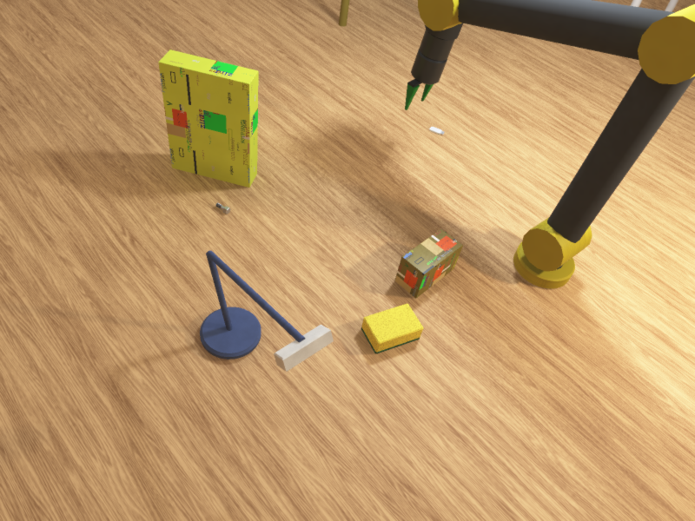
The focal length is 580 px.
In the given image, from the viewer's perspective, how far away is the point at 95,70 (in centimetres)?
164.8

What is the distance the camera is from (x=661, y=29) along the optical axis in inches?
34.83

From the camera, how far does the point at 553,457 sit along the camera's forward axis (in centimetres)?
103.6

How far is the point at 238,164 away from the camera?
1.358 m

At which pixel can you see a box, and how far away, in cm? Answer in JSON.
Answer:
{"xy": [211, 116], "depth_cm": 127.6}

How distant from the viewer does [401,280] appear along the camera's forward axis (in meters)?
1.245

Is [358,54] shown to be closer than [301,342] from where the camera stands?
No

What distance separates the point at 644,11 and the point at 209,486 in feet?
3.415

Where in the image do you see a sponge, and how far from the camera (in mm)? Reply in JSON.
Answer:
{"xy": [392, 328], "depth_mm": 1131}

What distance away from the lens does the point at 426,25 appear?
125.9 centimetres

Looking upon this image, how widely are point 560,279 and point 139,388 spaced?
0.902 metres

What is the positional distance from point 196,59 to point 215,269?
0.495m

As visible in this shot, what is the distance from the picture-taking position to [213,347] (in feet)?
3.532

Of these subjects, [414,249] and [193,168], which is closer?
[414,249]

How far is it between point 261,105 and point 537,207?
80.8cm

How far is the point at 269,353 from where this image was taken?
1.104 m

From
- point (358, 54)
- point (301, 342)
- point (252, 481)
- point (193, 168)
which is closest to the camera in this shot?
point (301, 342)

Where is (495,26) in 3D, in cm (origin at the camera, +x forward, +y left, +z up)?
(115.2, -29.6, 46.7)

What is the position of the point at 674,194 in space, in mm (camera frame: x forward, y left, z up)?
(1605, -909, 185)
